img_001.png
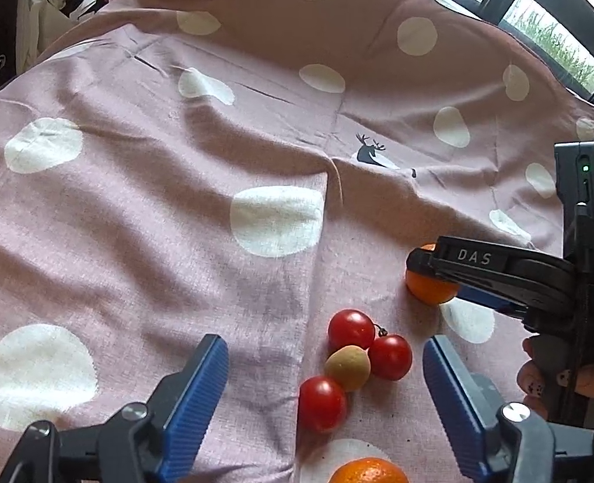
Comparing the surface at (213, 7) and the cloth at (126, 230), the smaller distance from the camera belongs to the cloth at (126, 230).
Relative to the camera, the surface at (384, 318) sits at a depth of twenty-five centimetres.
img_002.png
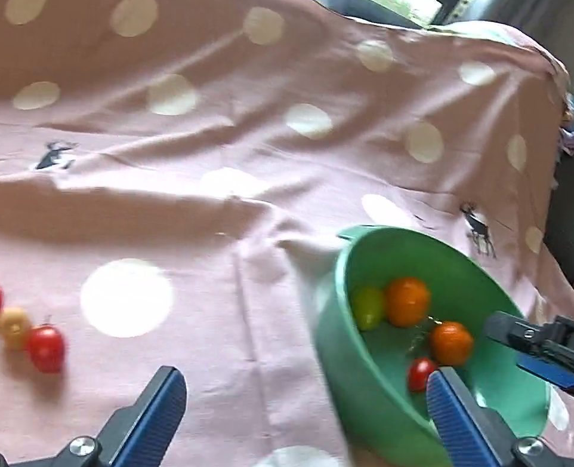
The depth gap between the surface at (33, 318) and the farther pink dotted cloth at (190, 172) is seventeen centimetres.
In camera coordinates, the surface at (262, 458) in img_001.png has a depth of thirteen centimetres.
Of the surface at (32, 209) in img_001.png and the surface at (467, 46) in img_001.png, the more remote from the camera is the surface at (467, 46) in img_001.png.
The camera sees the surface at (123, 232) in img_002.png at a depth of twenty-eight centimetres.
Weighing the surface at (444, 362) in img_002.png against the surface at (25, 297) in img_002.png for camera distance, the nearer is the surface at (25, 297) in img_002.png.
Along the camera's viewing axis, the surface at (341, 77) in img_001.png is forty-seven centimetres out.
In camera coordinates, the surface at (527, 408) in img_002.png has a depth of twenty-two centimetres.
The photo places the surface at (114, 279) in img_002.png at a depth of twenty-six centimetres.
